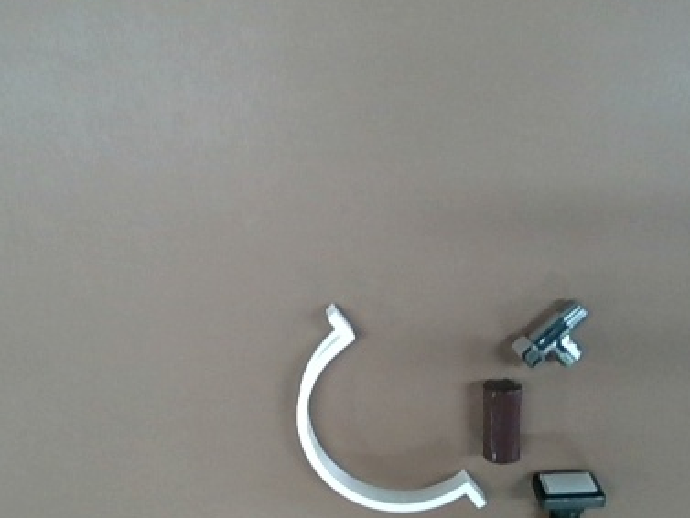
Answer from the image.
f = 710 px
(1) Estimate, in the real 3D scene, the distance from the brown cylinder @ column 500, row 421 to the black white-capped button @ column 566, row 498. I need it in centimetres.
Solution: Looks like 8.4 centimetres.
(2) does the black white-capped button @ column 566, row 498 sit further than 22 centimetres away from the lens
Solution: Yes.
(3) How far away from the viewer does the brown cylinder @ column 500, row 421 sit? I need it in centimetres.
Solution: It's roughly 53.3 centimetres from the lens.
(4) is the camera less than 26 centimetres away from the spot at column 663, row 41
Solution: No.
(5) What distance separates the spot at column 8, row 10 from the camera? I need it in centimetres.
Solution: Estimated at 51.2 centimetres.
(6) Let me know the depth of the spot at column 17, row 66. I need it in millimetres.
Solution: It's 518 millimetres away.
